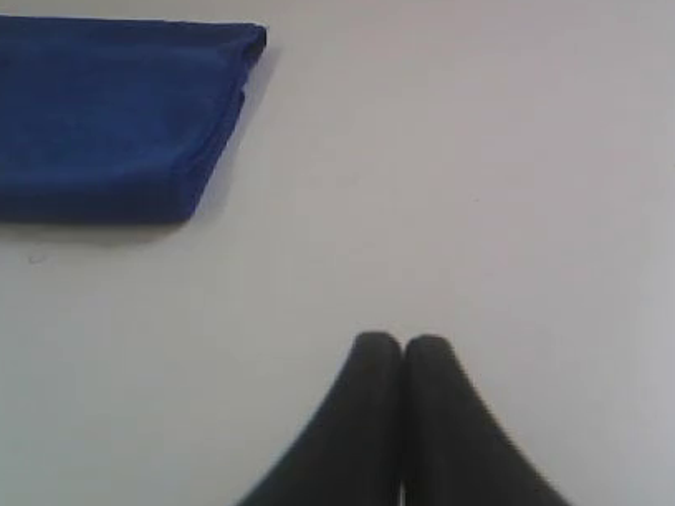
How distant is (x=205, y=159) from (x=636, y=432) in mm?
235

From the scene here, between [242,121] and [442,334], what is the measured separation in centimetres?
18.9

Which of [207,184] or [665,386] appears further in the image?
[207,184]

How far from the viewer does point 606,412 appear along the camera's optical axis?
0.29 m

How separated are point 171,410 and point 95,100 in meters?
0.21

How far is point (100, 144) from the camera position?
416mm

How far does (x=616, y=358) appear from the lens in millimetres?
314

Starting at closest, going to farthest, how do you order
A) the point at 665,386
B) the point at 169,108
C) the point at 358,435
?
the point at 358,435
the point at 665,386
the point at 169,108

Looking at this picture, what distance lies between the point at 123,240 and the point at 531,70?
0.853ft

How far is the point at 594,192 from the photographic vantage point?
0.39 meters

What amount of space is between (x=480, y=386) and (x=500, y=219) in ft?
0.33

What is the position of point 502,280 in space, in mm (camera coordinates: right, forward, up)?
(71, 348, -12)

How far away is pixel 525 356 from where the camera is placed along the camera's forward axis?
0.32 metres

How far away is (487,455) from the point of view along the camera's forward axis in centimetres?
8.5

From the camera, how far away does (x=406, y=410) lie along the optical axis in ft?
0.31

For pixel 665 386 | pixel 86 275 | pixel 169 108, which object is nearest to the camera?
pixel 665 386

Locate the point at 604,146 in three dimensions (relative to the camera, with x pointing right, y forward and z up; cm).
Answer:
(14.1, 41.9, 5.6)

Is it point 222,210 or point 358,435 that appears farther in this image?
point 222,210

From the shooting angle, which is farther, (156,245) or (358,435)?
(156,245)

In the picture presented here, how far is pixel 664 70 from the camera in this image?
47.9cm

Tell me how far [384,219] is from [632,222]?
116mm

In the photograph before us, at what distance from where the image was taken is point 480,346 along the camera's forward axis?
0.32 meters

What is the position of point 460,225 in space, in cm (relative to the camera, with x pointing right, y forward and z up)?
(5.7, 37.6, 1.3)
